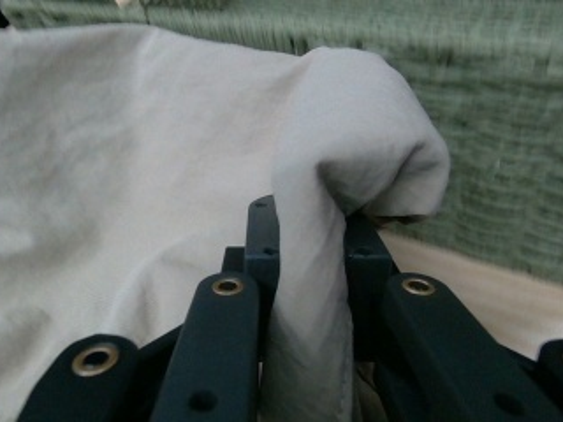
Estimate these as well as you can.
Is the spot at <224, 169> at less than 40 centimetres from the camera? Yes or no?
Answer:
Yes.
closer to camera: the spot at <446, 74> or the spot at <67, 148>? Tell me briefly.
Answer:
The spot at <446, 74> is nearer.
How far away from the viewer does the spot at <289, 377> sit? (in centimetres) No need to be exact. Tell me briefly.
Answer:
The camera is 7 centimetres from the spot at <289, 377>.
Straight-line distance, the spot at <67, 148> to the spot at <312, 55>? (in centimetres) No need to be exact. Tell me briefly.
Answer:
Best guess: 11 centimetres.
